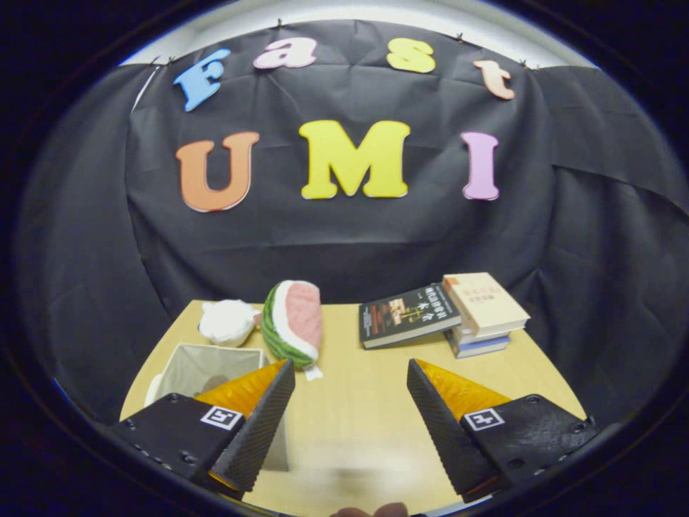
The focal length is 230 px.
From the lens, the point at x=280, y=244 is about 795 mm away.
The camera depth at the point at x=463, y=327 is 495 mm.
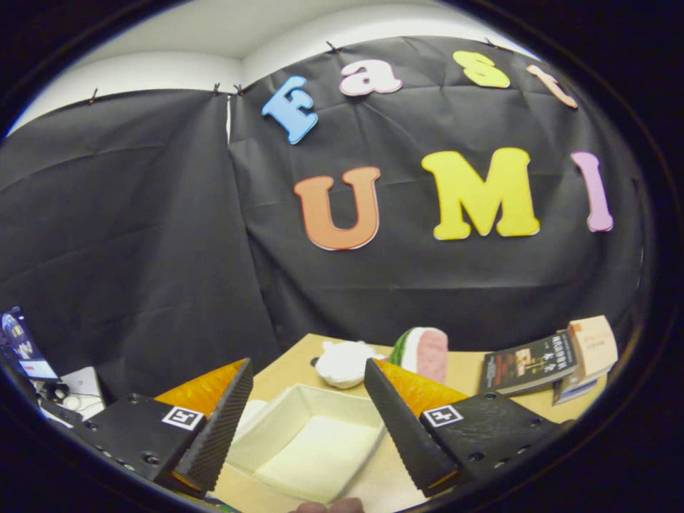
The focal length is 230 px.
From the lens, the point at x=382, y=134 is about 679 mm away.
The camera depth at the point at x=231, y=109 is 899 mm.
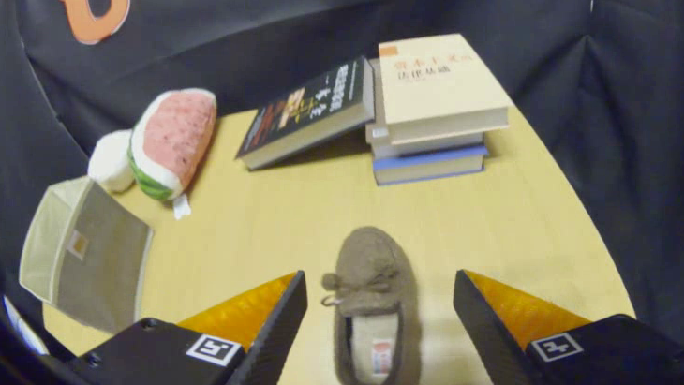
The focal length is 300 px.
From the lens, the point at x=339, y=20 is about 599 mm away.
The camera depth at the point at x=157, y=66 is 682 mm.
